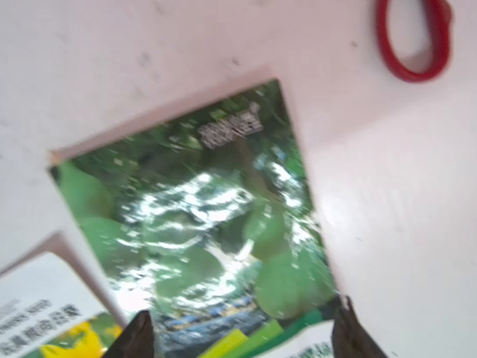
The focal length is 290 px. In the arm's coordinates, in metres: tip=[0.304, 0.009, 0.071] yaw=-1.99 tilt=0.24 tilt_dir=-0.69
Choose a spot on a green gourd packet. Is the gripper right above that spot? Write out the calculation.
Green gourd packet: pixel (203, 214)
Going straight down, the gripper lands at: (241, 231)
Offset right in the image ≈ -0.019 m
Offset up in the image ≈ 0.009 m
Image right, in the arm's axes = (cos(yaw), sin(yaw)) = (cos(-1.99), sin(-1.99)) = (-0.407, -0.913)
Image up, in the arm's axes = (-sin(yaw), cos(yaw)) = (0.913, -0.407)
Move = offset right * image right + offset up * image up = -0.019 * (-0.407, -0.913) + 0.009 * (0.913, -0.407) = (0.016, 0.014) m
New position = tip + move = (0.304, 0.009) + (0.016, 0.014) = (0.320, 0.023) m
Distance to move = sqrt(0.016^2 + 0.014^2) = 0.021 m
Lined up (within 0.02 m)? 0.021 >= 0.02, so no
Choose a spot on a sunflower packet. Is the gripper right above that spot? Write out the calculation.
Sunflower packet: pixel (35, 350)
Going straight down, the gripper lands at: (241, 231)
Offset right in the image ≈ -0.118 m
Offset up in the image ≈ -0.069 m
Image right, in the arm's axes = (cos(yaw), sin(yaw)) = (cos(-1.99), sin(-1.99)) = (-0.407, -0.913)
Image up, in the arm's axes = (-sin(yaw), cos(yaw)) = (0.913, -0.407)
Move = offset right * image right + offset up * image up = -0.118 * (-0.407, -0.913) + (-0.069) * (0.913, -0.407) = (-0.015, 0.136) m
New position = tip + move = (0.304, 0.009) + (-0.015, 0.136) = (0.289, 0.145) m
Distance to move = sqrt((-0.015)^2 + 0.136^2) = 0.137 m
Lined up (within 0.02 m)? 0.137 >= 0.02, so no
